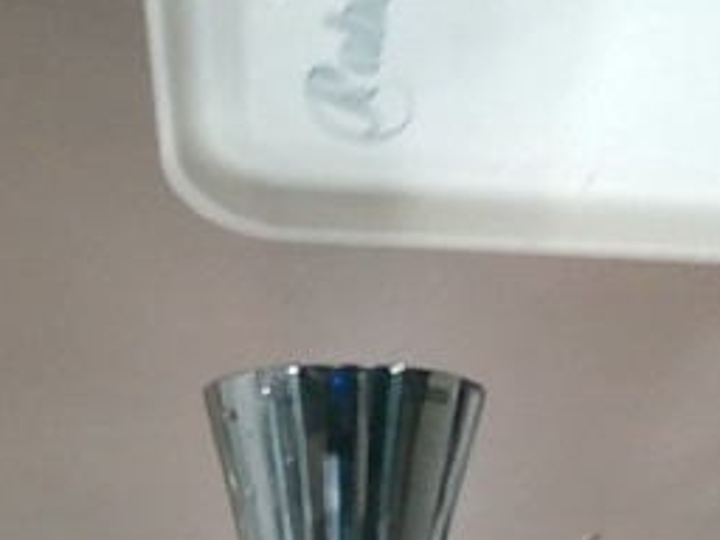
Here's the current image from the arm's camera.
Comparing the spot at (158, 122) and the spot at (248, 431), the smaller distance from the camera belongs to the spot at (248, 431).
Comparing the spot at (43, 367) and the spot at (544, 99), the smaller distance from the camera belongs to the spot at (544, 99).
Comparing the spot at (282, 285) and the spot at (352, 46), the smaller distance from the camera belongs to the spot at (352, 46).
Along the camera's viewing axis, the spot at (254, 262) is 35.1 cm out.
